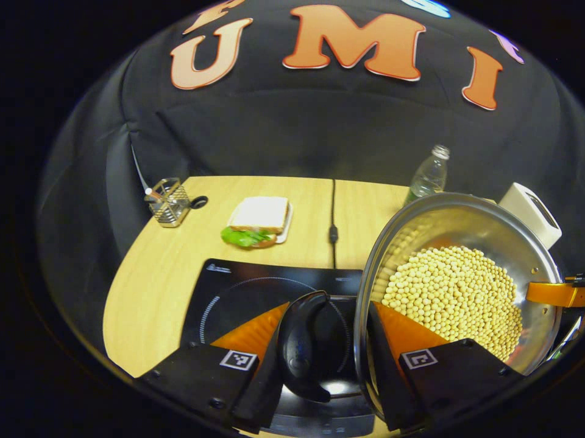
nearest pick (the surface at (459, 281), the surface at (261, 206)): the surface at (459, 281)
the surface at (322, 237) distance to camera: 15.6 inches
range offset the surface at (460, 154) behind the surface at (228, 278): 3.7 inches
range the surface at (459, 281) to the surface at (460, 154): 18.0 inches
